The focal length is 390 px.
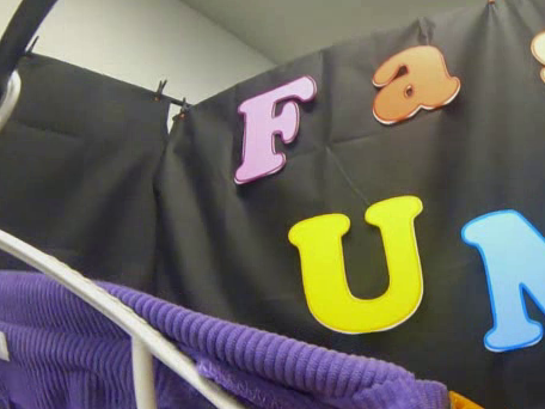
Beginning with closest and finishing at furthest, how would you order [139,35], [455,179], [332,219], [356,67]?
[455,179] < [332,219] < [356,67] < [139,35]

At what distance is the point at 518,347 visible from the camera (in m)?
0.51

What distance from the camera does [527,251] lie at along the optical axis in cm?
55.4

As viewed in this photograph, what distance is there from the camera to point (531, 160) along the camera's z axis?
1.988 feet

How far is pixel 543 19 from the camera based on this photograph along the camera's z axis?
706mm

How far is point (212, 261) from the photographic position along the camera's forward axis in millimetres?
1032

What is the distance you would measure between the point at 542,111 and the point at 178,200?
3.386 feet

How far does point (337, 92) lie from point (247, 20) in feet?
6.99

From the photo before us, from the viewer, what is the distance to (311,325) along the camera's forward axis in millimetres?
776

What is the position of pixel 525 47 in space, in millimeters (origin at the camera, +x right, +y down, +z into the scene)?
(569, -458, 709)

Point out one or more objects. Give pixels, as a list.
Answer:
- purple garment (215,346)

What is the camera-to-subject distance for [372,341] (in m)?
0.68

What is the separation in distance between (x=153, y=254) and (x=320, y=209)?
602 mm

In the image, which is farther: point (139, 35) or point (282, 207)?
point (139, 35)

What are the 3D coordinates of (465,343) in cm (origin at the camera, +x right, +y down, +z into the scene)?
(32.2, 28.5, 56.9)

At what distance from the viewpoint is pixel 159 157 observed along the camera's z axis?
136.4cm

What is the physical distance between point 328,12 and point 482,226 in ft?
8.23

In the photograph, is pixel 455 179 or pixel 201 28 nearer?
pixel 455 179
